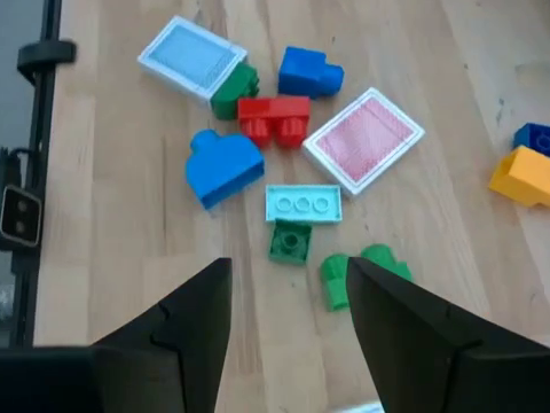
Scanning the image from left to right, is the playing card located at (367, 137) passed before the yellow block located at (529, 179)?
(A) no (B) yes
Answer: (B) yes
During a right-to-left gripper sweep in the camera's view, is the playing card located at (367, 137) reached before or after the gripper's present spot?
(A) before (B) after
Answer: (A) before
Would shifting the gripper slightly leftward, as seen by the camera, bring it nearer to the yellow block located at (529, 179)?
(A) yes (B) no
Answer: (B) no
